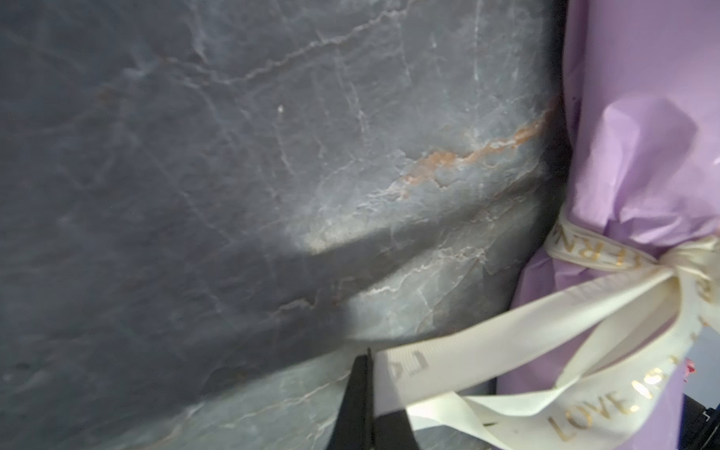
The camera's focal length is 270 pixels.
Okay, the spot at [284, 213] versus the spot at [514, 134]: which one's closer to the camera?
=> Should be the spot at [284, 213].
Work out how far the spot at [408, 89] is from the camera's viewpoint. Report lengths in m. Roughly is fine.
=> Approximately 0.08m.
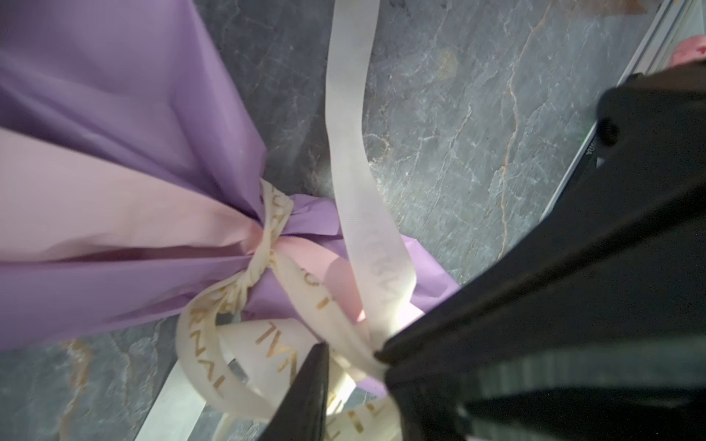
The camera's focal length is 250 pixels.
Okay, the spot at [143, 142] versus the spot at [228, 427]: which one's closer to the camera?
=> Should be the spot at [143, 142].
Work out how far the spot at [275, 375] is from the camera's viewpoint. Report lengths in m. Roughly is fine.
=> Approximately 0.09m.
